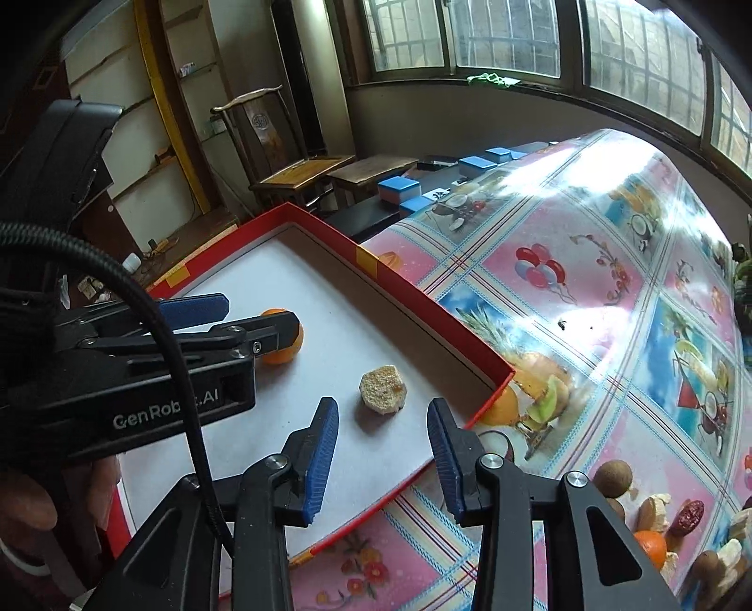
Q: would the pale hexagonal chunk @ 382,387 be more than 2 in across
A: no
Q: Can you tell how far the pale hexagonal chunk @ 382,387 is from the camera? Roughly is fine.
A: 6 in
